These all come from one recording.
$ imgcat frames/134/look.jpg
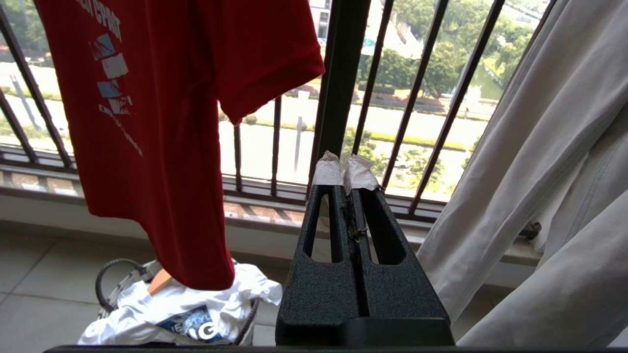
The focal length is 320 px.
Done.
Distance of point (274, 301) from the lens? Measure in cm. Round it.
Around 80 centimeters.
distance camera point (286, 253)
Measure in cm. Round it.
I'd estimate 127 centimeters.
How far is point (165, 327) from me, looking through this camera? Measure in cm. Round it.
I'd estimate 71 centimeters.
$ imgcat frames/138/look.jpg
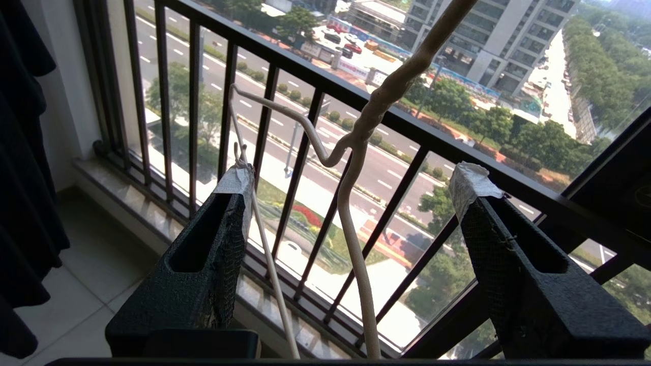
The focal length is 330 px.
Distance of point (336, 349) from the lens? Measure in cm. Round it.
Around 106 centimeters.
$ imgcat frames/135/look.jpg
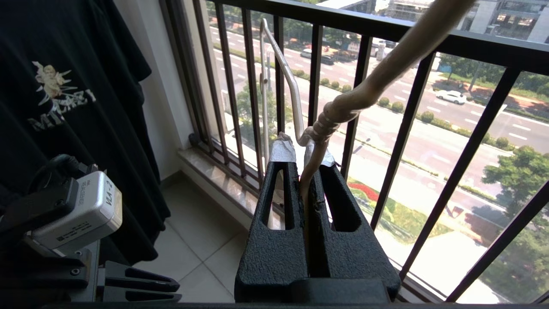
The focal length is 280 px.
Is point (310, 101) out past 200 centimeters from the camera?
No.
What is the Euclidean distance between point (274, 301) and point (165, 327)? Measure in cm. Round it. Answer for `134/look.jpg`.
Just about 25 centimeters.
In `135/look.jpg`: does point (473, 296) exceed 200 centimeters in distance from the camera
No.
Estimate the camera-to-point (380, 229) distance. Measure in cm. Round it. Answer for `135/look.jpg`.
The depth is 85 centimeters.
